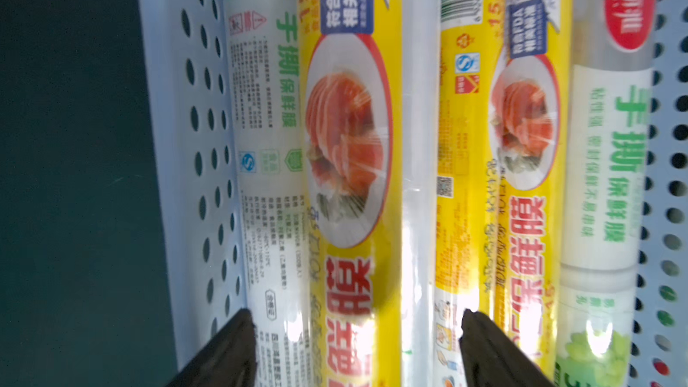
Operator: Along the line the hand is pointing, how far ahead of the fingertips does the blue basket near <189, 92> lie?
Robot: 3.5 cm
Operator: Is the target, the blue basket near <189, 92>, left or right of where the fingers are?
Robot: Left
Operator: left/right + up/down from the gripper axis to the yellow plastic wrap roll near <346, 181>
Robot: 0.5 cm left / 3.7 cm up
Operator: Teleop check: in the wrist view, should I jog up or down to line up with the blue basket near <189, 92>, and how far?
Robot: 6.4 cm up
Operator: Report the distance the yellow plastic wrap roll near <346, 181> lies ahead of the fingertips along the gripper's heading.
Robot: 2.6 cm
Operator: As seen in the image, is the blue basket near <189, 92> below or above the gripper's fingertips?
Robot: Above
